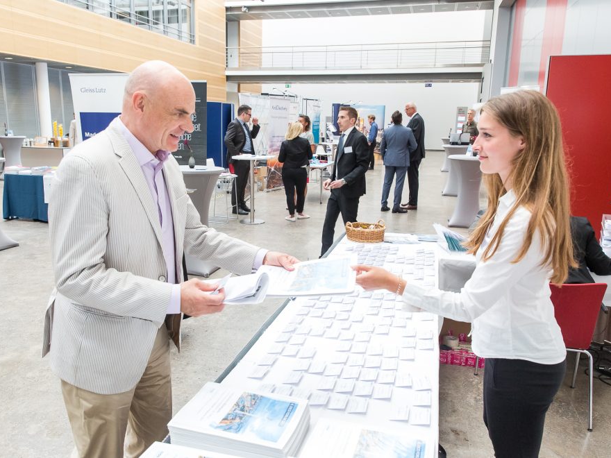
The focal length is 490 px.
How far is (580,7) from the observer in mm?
7037

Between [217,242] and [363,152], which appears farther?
[363,152]

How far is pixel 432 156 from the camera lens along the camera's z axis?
72.8 ft

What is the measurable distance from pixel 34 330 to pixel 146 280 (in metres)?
2.92

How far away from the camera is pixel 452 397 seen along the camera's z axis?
9.70ft

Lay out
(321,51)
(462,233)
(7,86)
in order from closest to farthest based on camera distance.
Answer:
(462,233) < (7,86) < (321,51)

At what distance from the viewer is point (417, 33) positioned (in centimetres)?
2349

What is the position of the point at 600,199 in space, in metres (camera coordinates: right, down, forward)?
(2.76, -0.28, 4.74)

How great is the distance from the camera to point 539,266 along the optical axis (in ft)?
4.54

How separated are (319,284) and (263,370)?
0.36 metres

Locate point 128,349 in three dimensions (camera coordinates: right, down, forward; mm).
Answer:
(-496, 337, 1340)

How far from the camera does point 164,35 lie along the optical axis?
56.4 ft

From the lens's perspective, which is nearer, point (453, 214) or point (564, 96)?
point (564, 96)

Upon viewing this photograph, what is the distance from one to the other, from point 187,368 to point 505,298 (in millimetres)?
2301

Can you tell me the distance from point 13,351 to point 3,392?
21.8 inches

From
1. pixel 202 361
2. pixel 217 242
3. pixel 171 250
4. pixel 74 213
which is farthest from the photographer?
pixel 202 361

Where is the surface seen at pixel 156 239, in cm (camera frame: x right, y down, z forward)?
(-43, 3, 137)

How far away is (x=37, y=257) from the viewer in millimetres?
5483

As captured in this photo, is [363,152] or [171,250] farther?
[363,152]

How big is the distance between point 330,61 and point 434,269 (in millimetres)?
22463

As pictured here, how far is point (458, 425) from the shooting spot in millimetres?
2667

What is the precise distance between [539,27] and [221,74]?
46.9ft

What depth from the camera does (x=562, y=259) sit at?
1.37 meters
